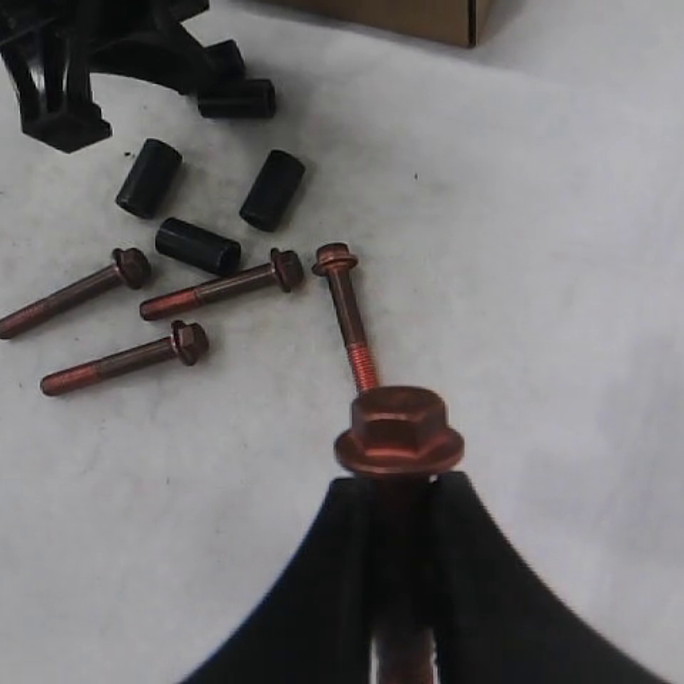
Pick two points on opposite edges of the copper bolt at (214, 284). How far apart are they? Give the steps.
Physical size: about 6.8 cm
Edge pixels: (154, 297), (301, 266)
Size in the image = sqrt((301 - 154)^2 + (297 - 266)^2) = 150 px
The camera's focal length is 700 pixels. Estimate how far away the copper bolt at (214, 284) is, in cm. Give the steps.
Depth = focal length * physical size / size in the image = 700 * 6.8 / 150 = 31.7 cm
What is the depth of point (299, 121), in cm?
33.8
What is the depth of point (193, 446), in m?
0.298
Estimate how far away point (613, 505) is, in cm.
27.2
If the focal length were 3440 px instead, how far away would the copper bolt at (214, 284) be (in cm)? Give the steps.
Depth = focal length * physical size / size in the image = 3440 * 6.8 / 150 = 155.9 cm
